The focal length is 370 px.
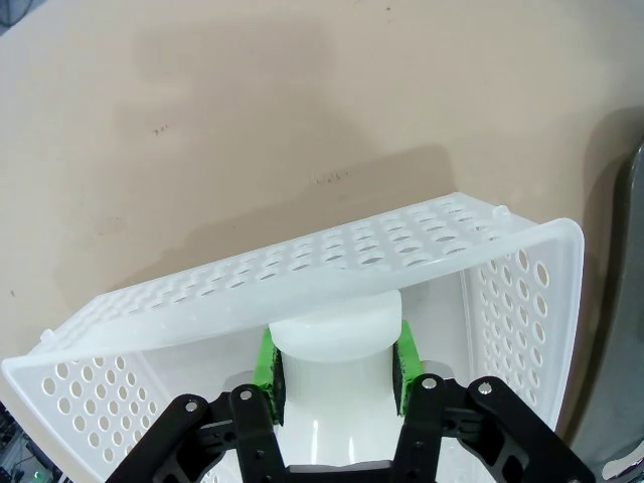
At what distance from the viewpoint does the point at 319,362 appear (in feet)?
0.40

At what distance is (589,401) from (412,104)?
0.859 feet

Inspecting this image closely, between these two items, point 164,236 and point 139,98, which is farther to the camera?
point 164,236

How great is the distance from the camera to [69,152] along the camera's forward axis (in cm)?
14.0

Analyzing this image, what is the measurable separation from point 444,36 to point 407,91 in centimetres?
2.9

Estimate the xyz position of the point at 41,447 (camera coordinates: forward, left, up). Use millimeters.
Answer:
(241, 276, -198)

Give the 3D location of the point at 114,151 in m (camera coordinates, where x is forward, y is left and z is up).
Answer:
(0.142, 0.093, 0.043)

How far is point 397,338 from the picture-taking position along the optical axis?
13.3cm

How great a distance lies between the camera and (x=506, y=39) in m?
0.12

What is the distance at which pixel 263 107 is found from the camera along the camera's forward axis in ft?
0.45

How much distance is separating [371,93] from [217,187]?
0.07 meters

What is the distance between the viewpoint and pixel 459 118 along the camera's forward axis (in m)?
0.14

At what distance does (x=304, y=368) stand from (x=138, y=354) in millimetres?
115

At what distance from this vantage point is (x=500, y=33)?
0.406 ft

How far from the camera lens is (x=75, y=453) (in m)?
0.12

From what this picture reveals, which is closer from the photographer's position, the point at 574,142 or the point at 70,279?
the point at 574,142

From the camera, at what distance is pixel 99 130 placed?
13.7 centimetres

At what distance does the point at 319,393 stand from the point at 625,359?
244 millimetres

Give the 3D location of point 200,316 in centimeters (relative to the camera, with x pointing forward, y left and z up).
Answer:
(8.8, 3.1, -1.8)

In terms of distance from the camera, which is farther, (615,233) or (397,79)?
(615,233)

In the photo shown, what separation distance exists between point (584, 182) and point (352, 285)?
0.15 m
